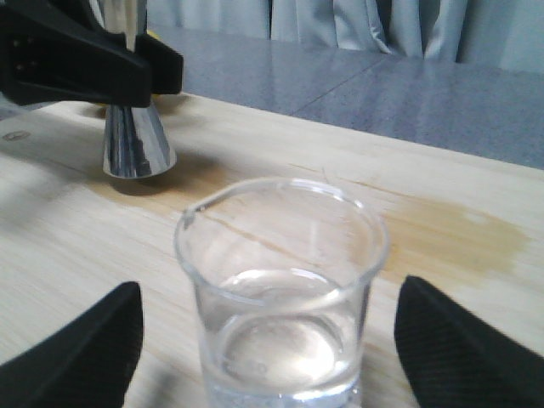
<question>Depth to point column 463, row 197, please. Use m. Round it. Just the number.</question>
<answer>0.22</answer>
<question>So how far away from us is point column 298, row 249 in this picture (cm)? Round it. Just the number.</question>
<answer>19</answer>
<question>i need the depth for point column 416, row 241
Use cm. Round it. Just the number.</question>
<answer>19</answer>
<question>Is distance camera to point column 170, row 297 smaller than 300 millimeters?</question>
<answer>Yes</answer>
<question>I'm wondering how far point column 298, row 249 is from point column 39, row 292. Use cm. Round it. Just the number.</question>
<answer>11</answer>
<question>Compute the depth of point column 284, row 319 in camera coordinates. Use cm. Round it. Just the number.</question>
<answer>15</answer>
